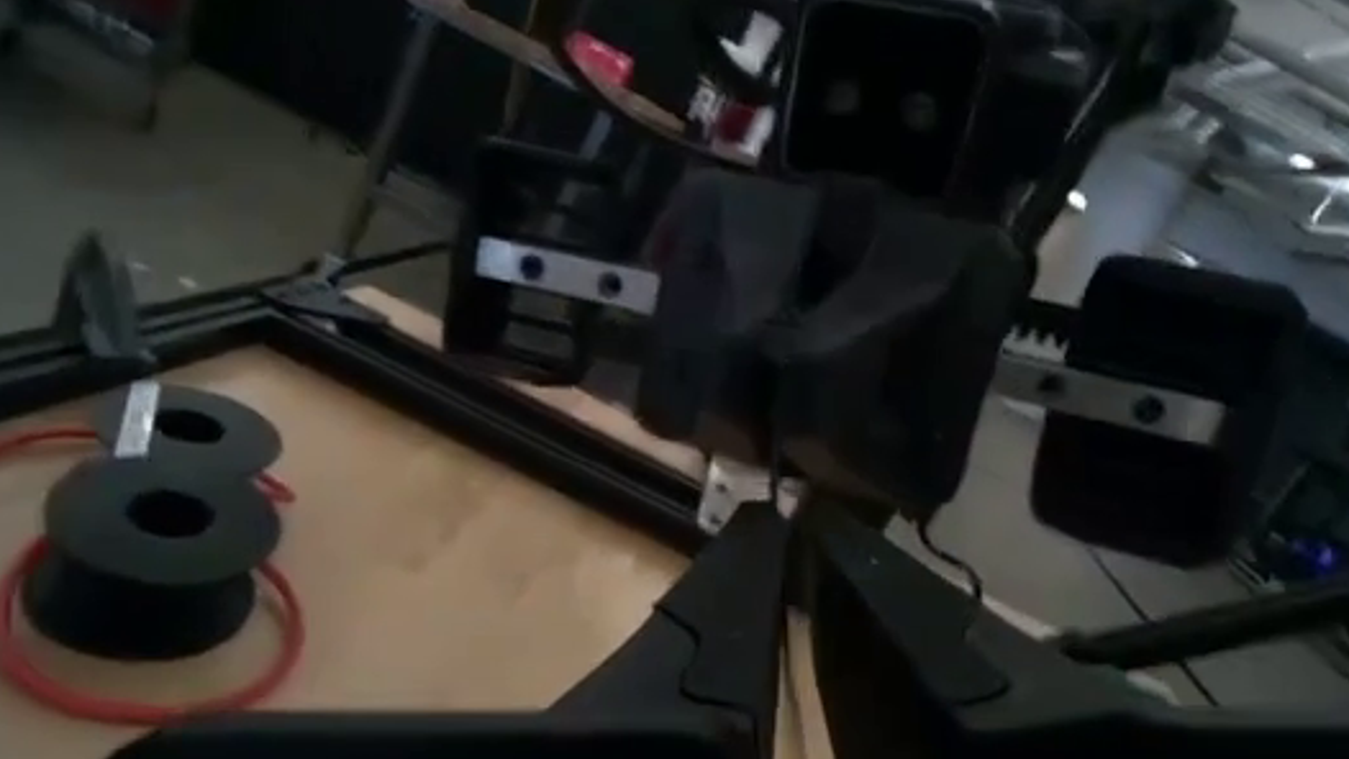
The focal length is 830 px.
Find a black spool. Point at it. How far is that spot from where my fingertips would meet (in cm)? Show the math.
Where the fingertips would meet: pixel (797, 542), depth: about 11.0 cm
Black spool: pixel (152, 539), depth: about 26.0 cm
Forward = object depth - fingertip depth = 26.0 - 11.0 = 15.0 cm
Right of the fingertips: about -18.9 cm
Down from the fingertips: about 2.6 cm
Straight-line distance = sqrt(forward^2 + right^2 + down^2) = sqrt(15.0^2 + (-18.9)^2 + 2.6^2) = 24.3 cm
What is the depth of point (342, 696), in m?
0.284
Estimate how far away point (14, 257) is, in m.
1.874
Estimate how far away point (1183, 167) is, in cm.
432.1
